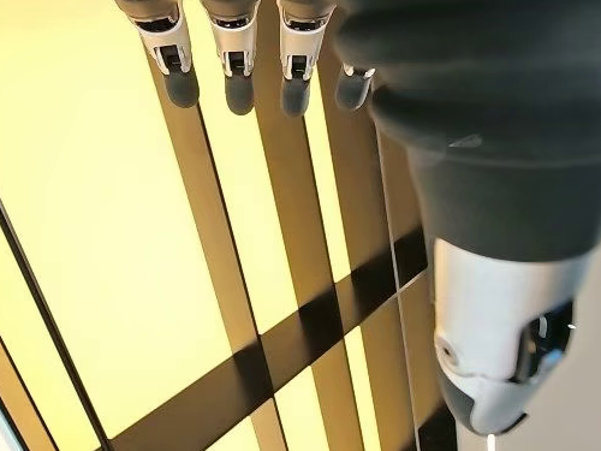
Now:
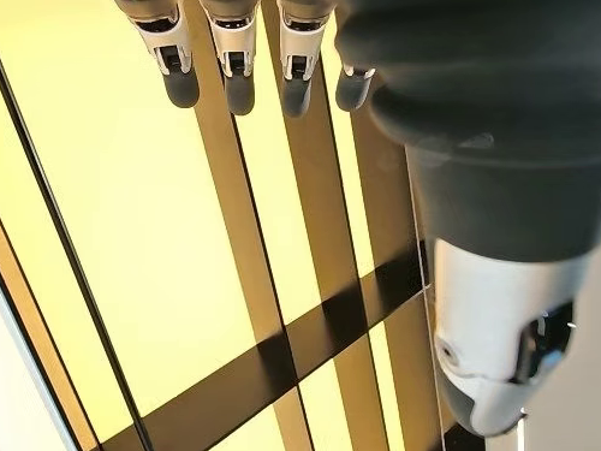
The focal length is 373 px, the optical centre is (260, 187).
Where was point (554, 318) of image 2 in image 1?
on the gripper
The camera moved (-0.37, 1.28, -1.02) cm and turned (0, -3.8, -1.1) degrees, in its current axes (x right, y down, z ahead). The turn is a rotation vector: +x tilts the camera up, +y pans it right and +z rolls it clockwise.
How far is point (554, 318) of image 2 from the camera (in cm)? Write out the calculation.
In image 1: it moves with the camera, so can't triangulate
Depth by eye: about 6.7 cm
